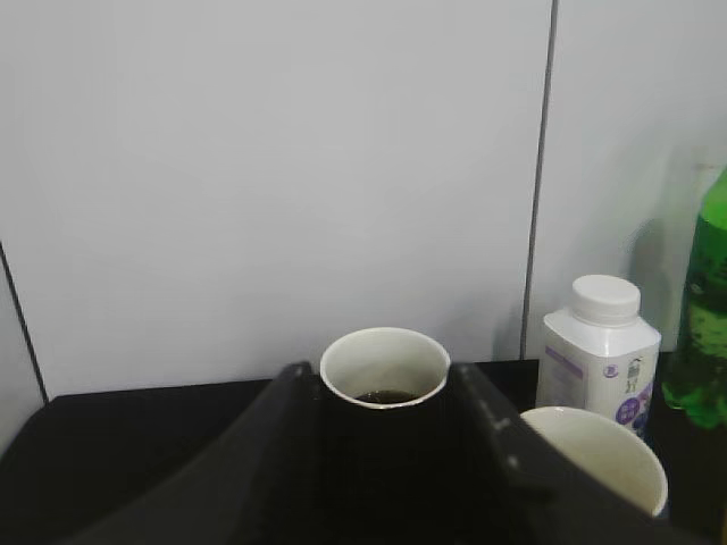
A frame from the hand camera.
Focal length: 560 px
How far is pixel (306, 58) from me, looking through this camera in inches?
The camera is 14.2 inches from pixel (306, 58).

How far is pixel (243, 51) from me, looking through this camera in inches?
The camera is 14.1 inches from pixel (243, 51).

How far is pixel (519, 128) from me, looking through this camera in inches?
The camera is 14.9 inches from pixel (519, 128).

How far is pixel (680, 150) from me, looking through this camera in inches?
The camera is 15.4 inches from pixel (680, 150).

